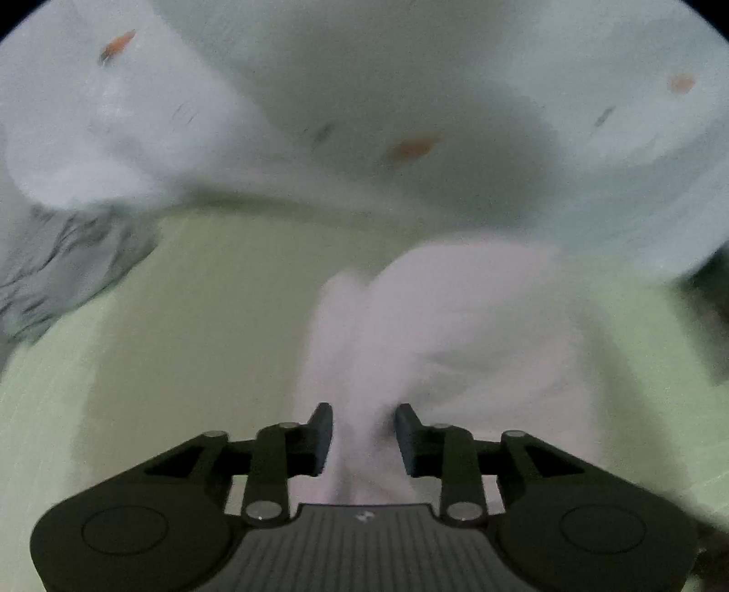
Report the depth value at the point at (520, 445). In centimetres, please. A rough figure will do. 8cm
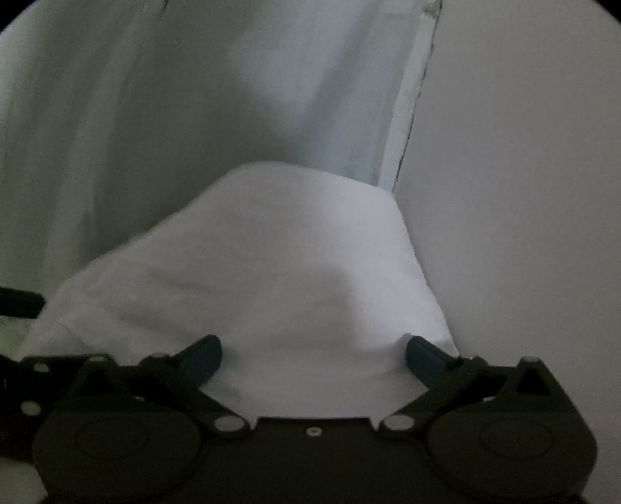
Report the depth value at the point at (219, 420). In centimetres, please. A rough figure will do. 5cm
